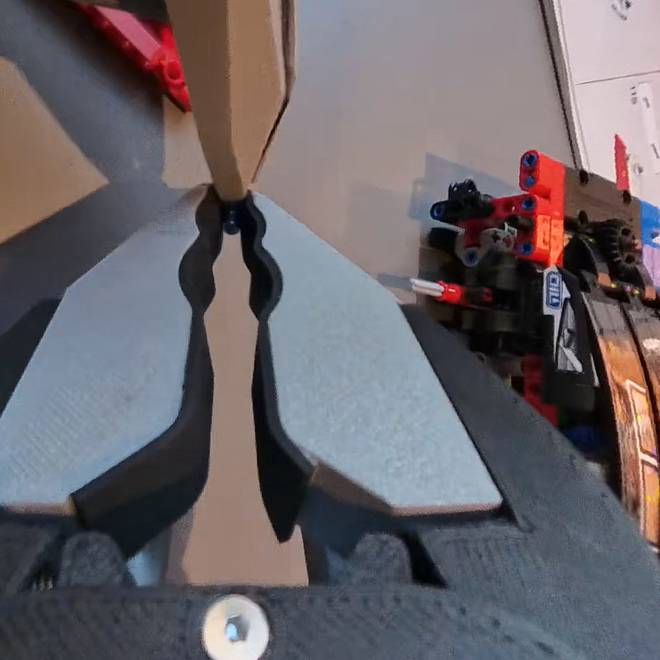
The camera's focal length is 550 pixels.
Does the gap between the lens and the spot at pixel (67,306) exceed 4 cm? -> yep
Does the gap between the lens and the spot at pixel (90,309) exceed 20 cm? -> nope
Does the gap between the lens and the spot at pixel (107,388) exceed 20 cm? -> nope
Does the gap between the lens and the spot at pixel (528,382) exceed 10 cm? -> yep
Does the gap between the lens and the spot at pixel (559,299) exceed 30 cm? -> nope
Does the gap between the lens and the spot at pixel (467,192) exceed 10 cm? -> yep
